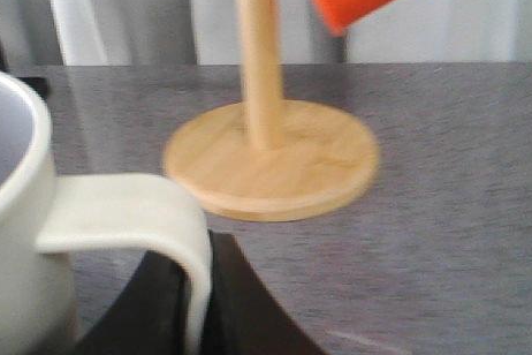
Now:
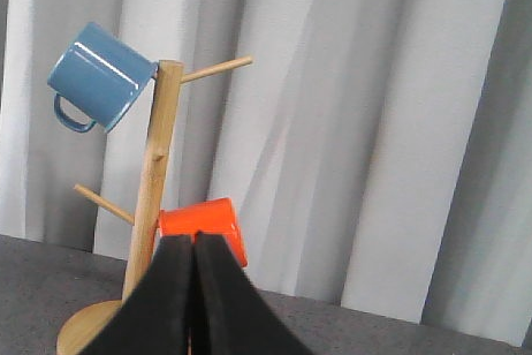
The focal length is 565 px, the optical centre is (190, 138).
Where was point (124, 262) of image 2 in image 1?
[245, 65]
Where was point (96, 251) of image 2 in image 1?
[203, 62]
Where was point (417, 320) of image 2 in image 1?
out of view
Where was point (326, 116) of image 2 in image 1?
out of view
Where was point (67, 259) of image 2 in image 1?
[166, 75]
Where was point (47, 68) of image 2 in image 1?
out of view
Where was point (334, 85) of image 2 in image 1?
out of view
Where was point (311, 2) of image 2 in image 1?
out of view
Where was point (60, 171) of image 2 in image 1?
out of view
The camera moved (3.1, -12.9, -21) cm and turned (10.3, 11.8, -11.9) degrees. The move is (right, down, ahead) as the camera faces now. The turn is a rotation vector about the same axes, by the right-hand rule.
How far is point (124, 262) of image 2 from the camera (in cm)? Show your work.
In image 1: (245, 65)
Lens distortion: small
Without the rotation = (245, 65) rotated by (-10.3, -11.8, 11.9) degrees = (132, 167)
Parallax in y = 167 − 262 = -95 px
Pixels from centre = 167 − 138 = 29 px
Depth = (focal length × move down − pixels from centre × move ahead) / parallax = (565 × (-12.9) − 29 × (-21)) / (-95) = (-7288.5 − (-609)) / (-95) = -6679.5 / (-95) = 70.3 cm
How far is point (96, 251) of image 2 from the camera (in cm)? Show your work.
In image 1: (203, 62)
Lens distortion: small
Without the rotation = (203, 62) rotated by (-10.3, -11.8, 11.9) degrees = (91, 155)
Parallax in y = 155 − 251 = -96 px
Pixels from centre = 155 − 138 = 17 px
Depth = (focal length × move down − pixels from centre × move ahead) / parallax = (565 × (-12.9) − 17 × (-21)) / (-96) = (-7288.5 − (-357)) / (-96) = -6931.5 / (-96) = 72.2 cm
